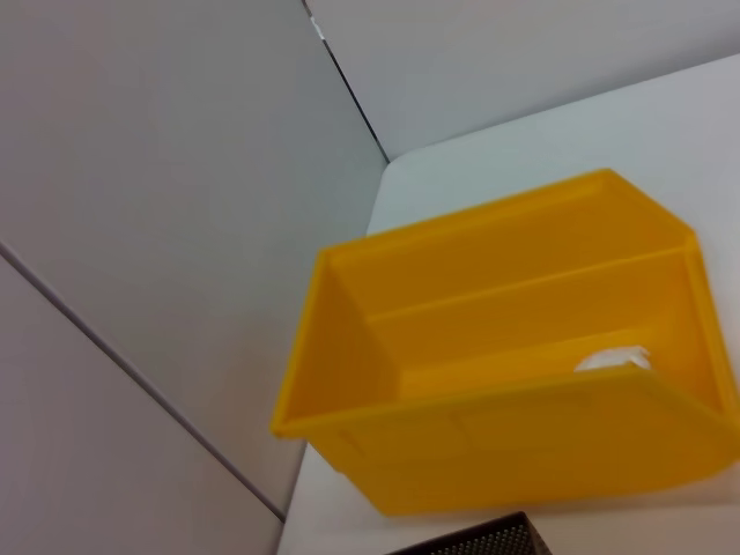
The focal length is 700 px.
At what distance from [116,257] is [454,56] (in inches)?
15.96

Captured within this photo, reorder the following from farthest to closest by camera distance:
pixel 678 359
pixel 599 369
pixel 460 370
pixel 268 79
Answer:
1. pixel 268 79
2. pixel 460 370
3. pixel 678 359
4. pixel 599 369

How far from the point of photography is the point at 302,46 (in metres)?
0.628

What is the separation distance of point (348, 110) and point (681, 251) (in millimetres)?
380

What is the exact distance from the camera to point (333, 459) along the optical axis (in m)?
0.382

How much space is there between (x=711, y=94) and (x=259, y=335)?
41.5 centimetres

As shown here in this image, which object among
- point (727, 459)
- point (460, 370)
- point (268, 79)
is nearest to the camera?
point (727, 459)

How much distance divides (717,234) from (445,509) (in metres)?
0.259

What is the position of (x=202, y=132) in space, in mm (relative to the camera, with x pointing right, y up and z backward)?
(-107, 100, -475)

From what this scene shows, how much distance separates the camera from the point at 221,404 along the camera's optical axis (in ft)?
1.440

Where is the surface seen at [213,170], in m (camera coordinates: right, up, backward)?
(-0.100, 0.075, -0.476)

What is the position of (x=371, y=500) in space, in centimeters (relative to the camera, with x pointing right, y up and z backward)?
(0.6, -12.9, -41.4)

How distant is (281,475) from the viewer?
479mm

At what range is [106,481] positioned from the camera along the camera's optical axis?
1.161 feet

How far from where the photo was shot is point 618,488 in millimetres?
374

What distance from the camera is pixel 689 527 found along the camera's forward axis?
1.162 ft

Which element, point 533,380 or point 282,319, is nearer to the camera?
point 533,380

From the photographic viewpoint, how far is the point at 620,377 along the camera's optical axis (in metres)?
0.293

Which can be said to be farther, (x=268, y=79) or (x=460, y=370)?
(x=268, y=79)

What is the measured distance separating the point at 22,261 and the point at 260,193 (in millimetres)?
212

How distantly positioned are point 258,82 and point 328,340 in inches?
9.34

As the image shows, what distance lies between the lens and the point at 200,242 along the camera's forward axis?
45.1 centimetres

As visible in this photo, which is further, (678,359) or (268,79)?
(268,79)
